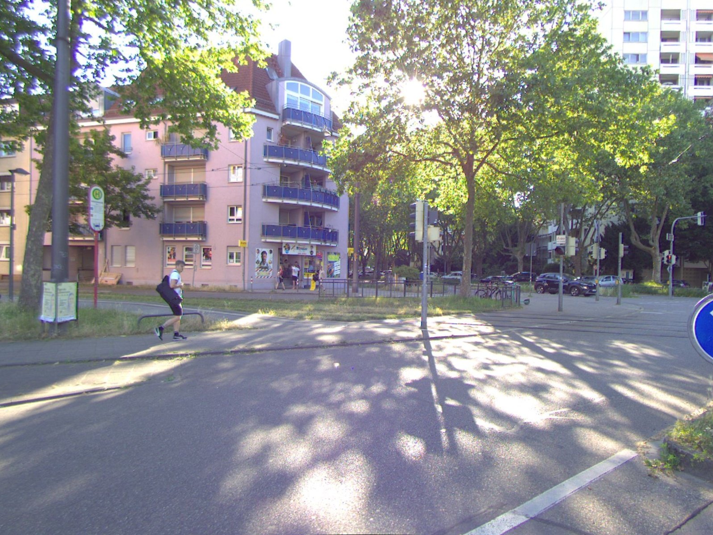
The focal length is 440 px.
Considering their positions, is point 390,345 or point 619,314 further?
point 619,314

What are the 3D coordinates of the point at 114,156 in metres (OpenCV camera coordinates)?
(-18.44, -8.13, 33.97)

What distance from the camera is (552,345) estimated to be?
30.2ft

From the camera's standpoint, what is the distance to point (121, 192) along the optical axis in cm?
3112

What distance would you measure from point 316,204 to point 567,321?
2390 centimetres

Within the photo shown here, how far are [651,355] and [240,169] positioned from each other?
90.4 feet

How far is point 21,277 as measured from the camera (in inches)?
478

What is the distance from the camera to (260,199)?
103 ft

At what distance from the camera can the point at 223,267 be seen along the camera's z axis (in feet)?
102

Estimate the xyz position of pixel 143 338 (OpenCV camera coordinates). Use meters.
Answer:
(-4.54, 1.46, 9.48)

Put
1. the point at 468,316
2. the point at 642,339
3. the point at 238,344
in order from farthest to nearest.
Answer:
the point at 468,316 > the point at 642,339 > the point at 238,344

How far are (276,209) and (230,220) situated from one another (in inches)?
167

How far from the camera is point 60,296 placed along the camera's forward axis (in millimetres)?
10247

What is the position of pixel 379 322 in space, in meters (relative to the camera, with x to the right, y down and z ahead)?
(0.67, 1.54, 12.86)

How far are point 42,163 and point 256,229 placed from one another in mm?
18895

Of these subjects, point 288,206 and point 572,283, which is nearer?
point 572,283

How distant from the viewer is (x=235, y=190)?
101 ft

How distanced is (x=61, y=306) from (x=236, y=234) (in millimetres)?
20937

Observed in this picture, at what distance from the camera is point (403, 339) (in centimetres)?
984

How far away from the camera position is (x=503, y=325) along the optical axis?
40.9ft

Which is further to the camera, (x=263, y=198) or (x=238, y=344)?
(x=263, y=198)

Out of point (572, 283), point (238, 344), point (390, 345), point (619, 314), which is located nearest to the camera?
point (238, 344)

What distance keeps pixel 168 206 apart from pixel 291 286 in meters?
11.3
